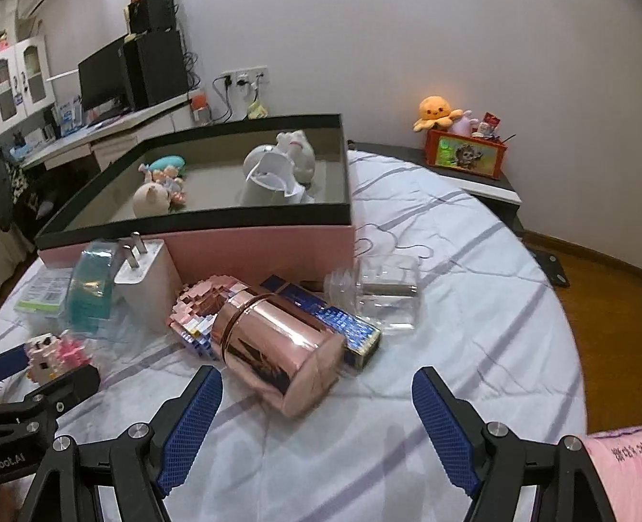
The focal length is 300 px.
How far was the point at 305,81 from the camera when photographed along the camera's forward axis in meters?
1.168

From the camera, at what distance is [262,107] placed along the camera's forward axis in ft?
4.194

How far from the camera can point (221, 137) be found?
1.126 feet

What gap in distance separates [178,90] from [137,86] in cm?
22.2

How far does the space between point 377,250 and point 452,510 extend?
0.171 meters

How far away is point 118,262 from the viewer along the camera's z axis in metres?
0.149

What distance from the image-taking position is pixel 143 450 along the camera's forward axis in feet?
0.189

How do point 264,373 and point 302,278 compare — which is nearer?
point 264,373

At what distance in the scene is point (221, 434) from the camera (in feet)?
0.383

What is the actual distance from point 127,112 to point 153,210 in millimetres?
1347

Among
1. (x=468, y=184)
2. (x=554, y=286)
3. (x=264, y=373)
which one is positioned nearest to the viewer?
(x=264, y=373)

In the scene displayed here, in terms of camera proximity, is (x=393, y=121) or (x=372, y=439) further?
(x=393, y=121)

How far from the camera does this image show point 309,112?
4.144 feet

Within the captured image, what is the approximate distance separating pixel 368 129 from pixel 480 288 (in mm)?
1249

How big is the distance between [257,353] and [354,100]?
1.323m

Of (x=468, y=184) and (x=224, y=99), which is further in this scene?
(x=224, y=99)

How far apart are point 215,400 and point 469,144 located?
47.15 inches

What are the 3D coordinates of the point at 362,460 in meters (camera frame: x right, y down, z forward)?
(0.019, 0.085, 0.106)

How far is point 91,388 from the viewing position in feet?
0.370

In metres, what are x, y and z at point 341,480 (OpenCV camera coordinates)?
(0.009, 0.091, 0.100)

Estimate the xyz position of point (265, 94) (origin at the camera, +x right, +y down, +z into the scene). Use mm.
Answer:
(-254, -801, 1239)

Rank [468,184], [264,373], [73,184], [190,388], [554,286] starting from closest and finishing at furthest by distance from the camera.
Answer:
[190,388]
[264,373]
[468,184]
[554,286]
[73,184]

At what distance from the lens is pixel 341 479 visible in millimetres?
100
